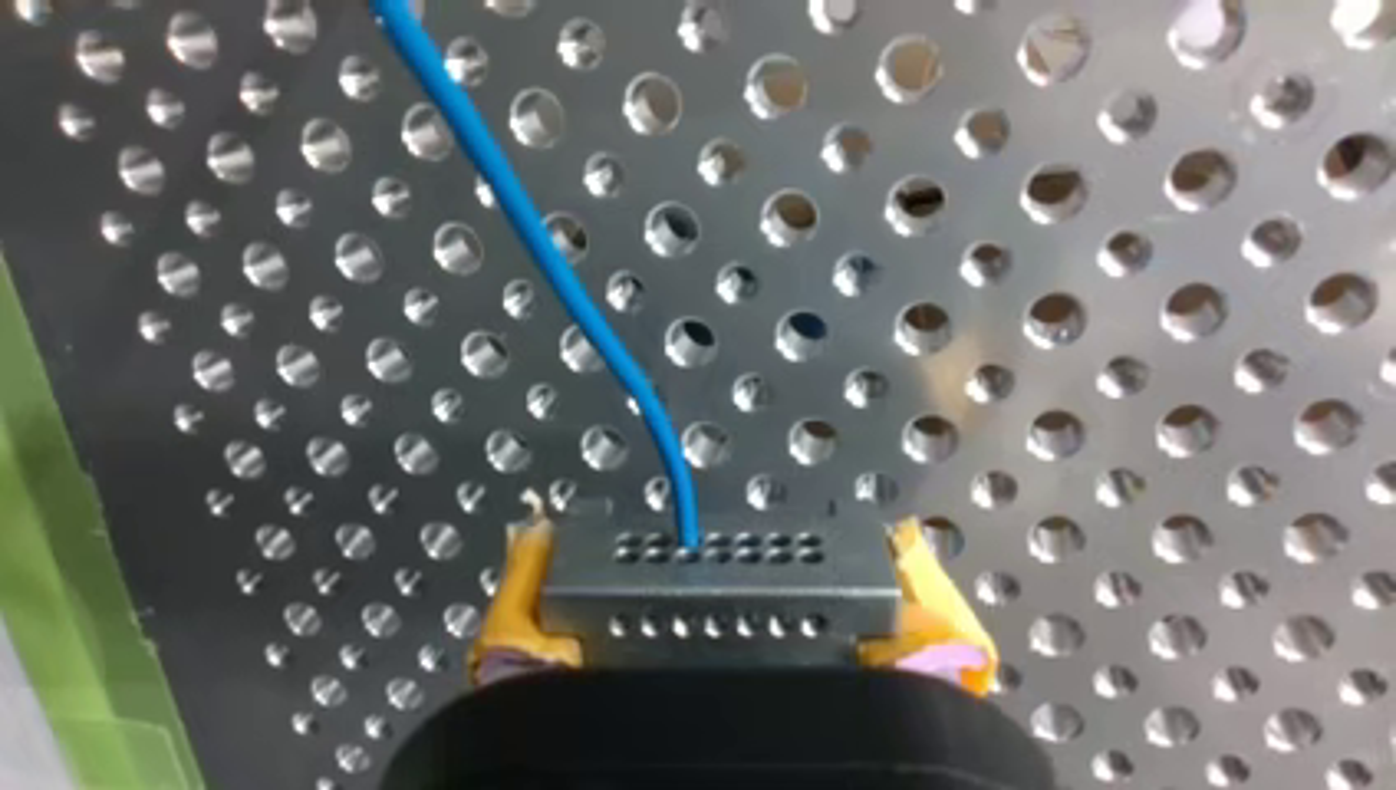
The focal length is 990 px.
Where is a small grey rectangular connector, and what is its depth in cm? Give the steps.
Pixel: (768, 600)
Opposite edges: (544, 590), (897, 590)
Size in pixels = 897 - 544 = 353 px
True size ≈ 4.0 cm
Depth = focal length · true size / size in pixels = 990 · 4.0 / 353 = 11.2 cm
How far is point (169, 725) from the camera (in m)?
0.251
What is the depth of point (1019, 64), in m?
0.143
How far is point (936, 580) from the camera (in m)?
0.122
